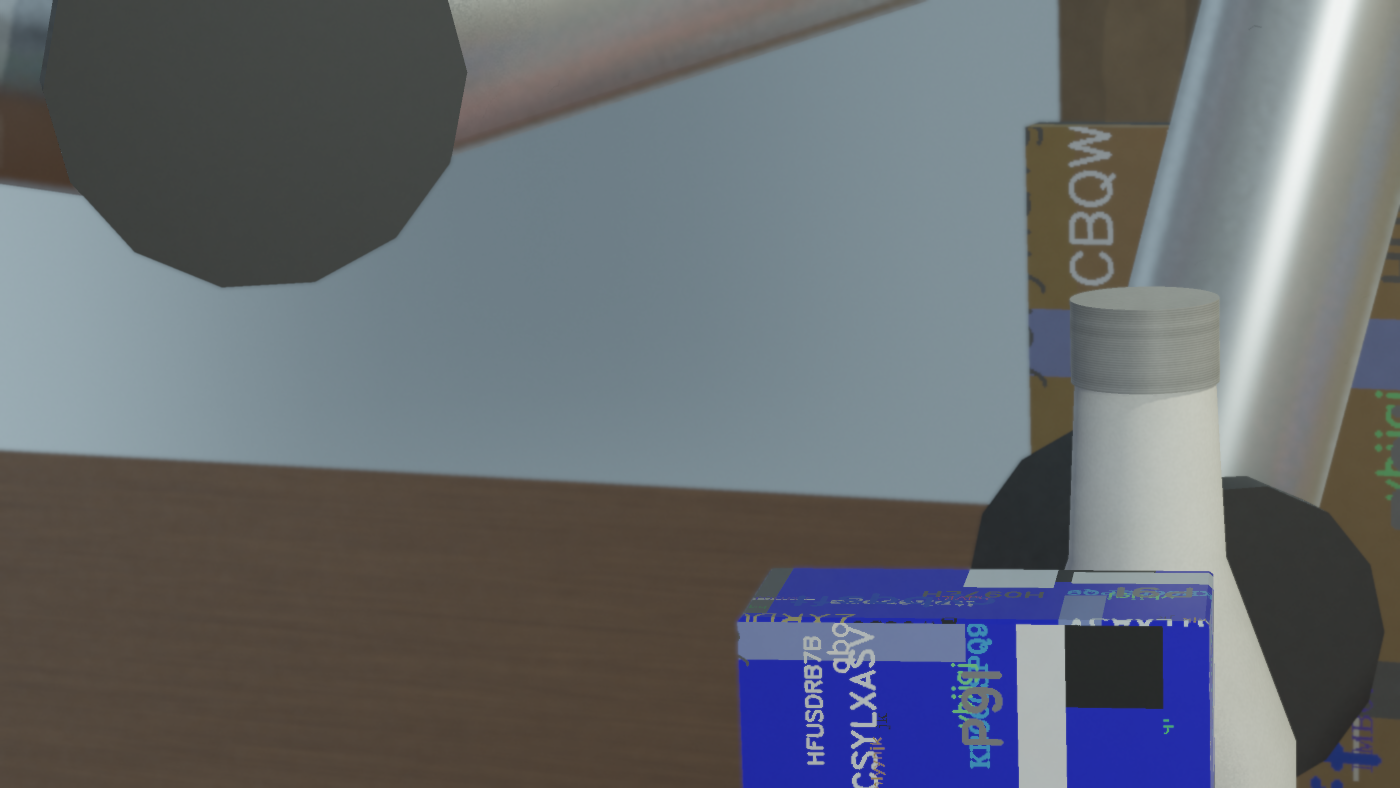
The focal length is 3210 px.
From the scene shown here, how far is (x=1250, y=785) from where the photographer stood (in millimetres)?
641

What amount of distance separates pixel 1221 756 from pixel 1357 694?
0.19 meters

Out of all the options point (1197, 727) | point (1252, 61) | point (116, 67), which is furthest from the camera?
point (1252, 61)

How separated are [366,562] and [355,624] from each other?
408 mm

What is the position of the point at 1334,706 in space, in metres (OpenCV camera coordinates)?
(0.162, 0.080, 0.820)

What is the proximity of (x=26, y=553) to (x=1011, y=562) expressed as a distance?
15.663 feet

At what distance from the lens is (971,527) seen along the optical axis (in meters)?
5.40

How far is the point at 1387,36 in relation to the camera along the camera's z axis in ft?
2.64

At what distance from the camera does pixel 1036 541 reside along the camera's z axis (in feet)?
2.77

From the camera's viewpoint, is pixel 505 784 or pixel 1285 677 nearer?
pixel 1285 677

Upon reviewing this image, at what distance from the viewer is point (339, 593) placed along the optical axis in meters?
5.11

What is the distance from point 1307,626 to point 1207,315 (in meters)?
0.20

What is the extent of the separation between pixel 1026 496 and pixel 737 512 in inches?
185.62

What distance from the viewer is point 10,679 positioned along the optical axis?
183.69 inches

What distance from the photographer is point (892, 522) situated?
5459 millimetres

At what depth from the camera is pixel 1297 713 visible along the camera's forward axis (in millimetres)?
818

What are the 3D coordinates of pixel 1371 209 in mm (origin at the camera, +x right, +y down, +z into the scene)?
(171, -47, 816)

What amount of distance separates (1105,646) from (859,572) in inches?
2.40

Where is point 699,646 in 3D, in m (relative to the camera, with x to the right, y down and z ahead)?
(-0.001, 0.371, 4.709)

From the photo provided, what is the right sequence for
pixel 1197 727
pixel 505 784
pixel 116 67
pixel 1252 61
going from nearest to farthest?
pixel 1197 727
pixel 116 67
pixel 1252 61
pixel 505 784

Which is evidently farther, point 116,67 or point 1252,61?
point 1252,61

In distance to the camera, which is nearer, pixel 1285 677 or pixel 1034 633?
pixel 1034 633

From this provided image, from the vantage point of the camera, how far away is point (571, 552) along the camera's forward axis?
5326 mm
